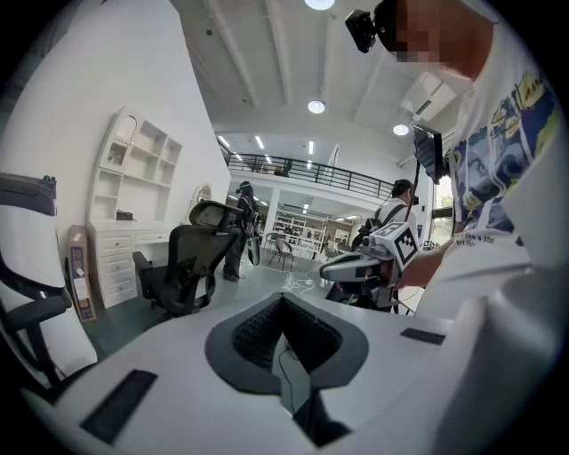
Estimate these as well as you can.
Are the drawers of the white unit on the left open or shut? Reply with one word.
Shut
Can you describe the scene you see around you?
I'm in a bright, white-walled indoor space with a high ceiling and a railed upper level at the back. There are office chairs and a white shelving unit with drawers on the left, and a person in a patterned shirt stands close by on the right. Other people are further back, and a dark-edged gripper part is at the bottom centre of my view.
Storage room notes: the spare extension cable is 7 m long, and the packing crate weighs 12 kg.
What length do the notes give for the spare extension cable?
The spare extension cable is 7 m long.
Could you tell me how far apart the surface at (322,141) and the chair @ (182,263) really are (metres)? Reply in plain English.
6.94 metres
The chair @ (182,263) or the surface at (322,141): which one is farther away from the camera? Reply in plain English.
Looks like the surface at (322,141).
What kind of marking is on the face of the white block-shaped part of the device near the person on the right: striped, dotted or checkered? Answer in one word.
Checkered
